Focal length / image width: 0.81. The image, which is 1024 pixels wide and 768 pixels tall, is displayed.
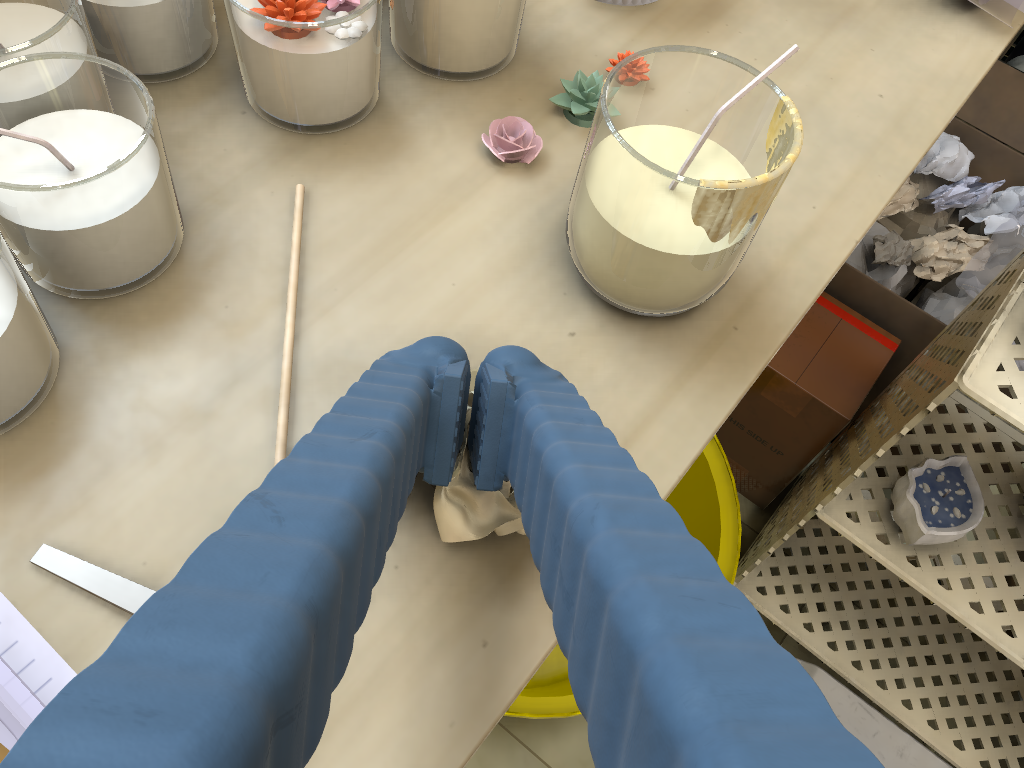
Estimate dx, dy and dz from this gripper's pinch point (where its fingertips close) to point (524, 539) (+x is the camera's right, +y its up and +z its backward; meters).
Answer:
(0.020, -0.048, -0.003)

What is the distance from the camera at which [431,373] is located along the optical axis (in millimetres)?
280

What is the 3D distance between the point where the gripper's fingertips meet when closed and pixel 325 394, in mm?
63

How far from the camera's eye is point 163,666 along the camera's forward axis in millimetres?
94

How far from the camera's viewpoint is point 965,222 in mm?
1269

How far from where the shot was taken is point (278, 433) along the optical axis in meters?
0.311

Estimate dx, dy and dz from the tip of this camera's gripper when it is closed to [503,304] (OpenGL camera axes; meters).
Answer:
(0.012, 0.044, -0.057)

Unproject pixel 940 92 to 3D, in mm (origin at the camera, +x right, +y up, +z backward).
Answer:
(246, 167, -477)

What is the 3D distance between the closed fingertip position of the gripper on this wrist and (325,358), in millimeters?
70

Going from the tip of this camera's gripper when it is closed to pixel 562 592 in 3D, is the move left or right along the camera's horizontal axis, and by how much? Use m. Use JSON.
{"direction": "right", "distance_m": 0.026}

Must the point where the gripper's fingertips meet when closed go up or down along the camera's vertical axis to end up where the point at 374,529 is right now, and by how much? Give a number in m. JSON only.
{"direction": "down", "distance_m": 0.019}

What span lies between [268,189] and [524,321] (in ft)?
0.435

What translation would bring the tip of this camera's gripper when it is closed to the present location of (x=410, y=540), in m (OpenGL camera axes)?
(-0.021, -0.047, 0.003)

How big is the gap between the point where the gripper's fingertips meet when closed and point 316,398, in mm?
65

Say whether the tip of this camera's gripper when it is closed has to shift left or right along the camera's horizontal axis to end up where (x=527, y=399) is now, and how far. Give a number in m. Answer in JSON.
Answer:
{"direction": "right", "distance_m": 0.020}

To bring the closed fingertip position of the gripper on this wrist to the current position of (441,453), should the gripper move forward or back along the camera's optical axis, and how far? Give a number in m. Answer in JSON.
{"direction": "back", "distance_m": 0.032}

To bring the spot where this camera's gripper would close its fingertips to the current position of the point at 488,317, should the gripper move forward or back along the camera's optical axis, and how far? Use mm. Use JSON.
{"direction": "forward", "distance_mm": 53}

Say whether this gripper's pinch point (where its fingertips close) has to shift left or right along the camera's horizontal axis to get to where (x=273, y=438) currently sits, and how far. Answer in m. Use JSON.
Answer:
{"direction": "left", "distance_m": 0.074}

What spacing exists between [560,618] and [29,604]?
0.654 ft

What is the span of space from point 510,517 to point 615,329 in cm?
10.5
